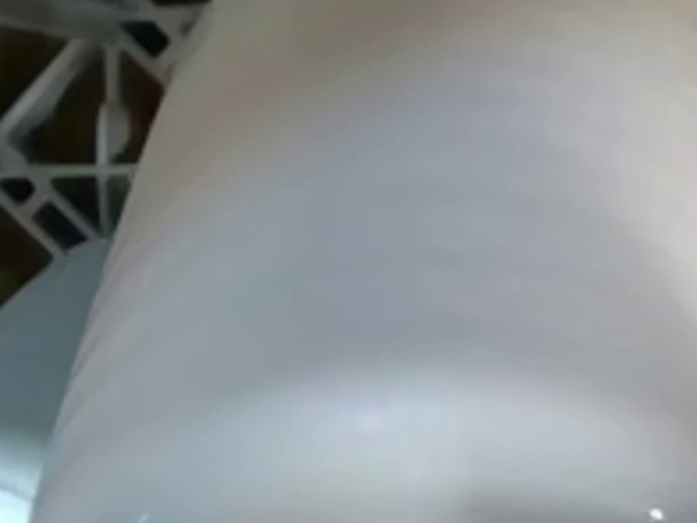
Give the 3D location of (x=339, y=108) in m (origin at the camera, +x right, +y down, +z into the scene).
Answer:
(0.000, -0.012, 0.091)

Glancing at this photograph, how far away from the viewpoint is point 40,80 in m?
0.293

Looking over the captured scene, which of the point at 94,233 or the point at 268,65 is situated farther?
the point at 94,233

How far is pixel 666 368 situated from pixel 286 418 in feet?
0.081

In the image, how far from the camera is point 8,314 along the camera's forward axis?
22.4 cm

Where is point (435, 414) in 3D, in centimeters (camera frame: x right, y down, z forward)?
(0.5, 0.9, 6.9)

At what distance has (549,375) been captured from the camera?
0.232 feet

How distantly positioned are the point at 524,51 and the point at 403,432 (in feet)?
0.128

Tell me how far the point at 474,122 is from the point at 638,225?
15 mm

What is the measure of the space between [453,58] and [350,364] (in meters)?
0.033

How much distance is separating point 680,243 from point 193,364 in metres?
0.036

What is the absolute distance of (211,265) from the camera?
84 mm

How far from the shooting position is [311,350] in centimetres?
7.3

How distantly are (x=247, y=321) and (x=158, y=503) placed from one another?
13 millimetres

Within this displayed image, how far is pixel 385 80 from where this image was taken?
0.303ft

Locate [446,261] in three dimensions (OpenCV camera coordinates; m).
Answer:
(0.007, 0.000, 0.077)

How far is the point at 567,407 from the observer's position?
0.070 m

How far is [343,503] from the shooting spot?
0.225 ft

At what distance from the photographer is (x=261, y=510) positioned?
2.74 inches

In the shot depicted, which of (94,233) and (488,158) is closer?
(488,158)
